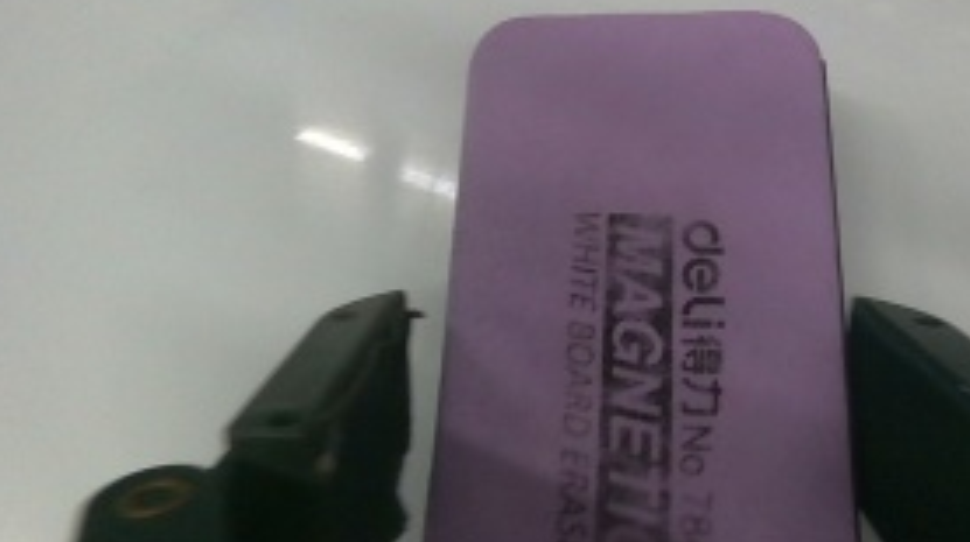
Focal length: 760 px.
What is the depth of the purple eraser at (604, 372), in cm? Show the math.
Actual span ≈ 4.3 cm
Endpoints: (446, 372), (842, 372)
Apparent span = 842 - 446 = 396 px
Depth = focal length · actual span / apparent span = 760 · 4.3 / 396 = 8.3 cm
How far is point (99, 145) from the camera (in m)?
0.146
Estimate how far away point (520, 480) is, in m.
0.081
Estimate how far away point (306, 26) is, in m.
0.150
